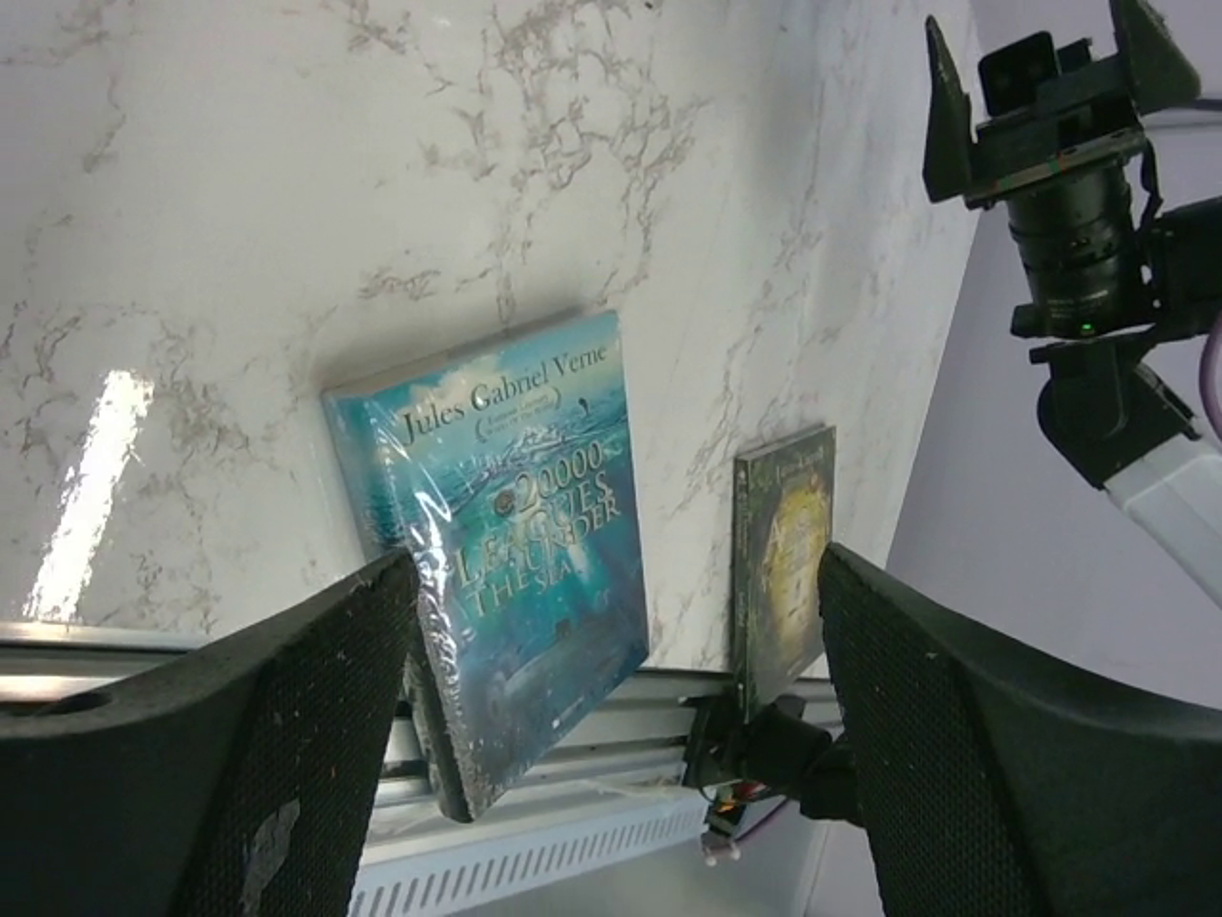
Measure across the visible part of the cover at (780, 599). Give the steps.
Physical span ≈ 22.0 cm
Edge pixels: (777, 697), (785, 439)
Span in the image = sqrt((785 - 777)^2 + (697 - 439)^2) = 258 px
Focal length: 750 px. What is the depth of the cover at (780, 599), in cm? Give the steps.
Depth = focal length * physical span / span in the image = 750 * 22.0 / 258 = 64.0 cm
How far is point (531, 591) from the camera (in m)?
0.364
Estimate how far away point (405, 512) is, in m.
0.299
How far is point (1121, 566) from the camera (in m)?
0.777
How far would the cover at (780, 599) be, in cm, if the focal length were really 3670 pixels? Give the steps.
Depth = focal length * physical span / span in the image = 3670 * 22.0 / 258 = 312.9 cm
